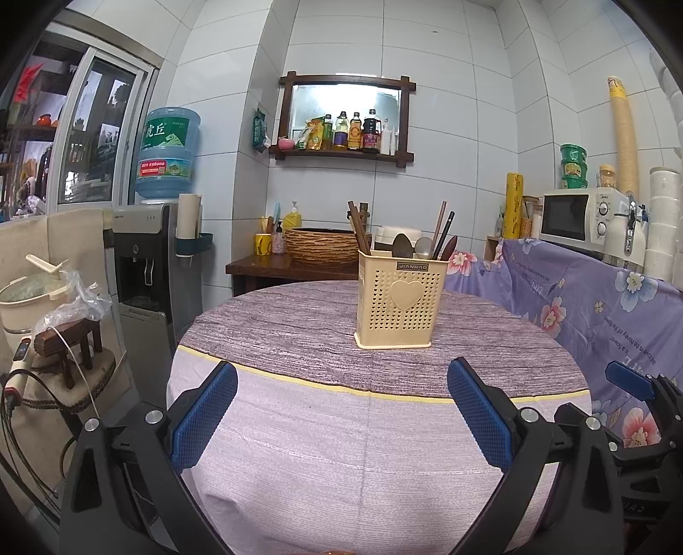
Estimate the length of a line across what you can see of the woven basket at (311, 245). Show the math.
True size ≈ 13.7 cm
Edges: (321, 229), (321, 264)
Apparent size = 264 - 229 = 35 px
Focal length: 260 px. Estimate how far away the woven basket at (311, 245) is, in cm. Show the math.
Distance = focal length * true size / apparent size = 260 * 13.7 / 35 = 101.8 cm
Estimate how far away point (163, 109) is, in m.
0.671
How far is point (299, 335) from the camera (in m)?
0.443
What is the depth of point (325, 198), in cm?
135.8
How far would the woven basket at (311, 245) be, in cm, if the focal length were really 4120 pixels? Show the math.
Distance = focal length * true size / apparent size = 4120 * 13.7 / 35 = 1612.7 cm
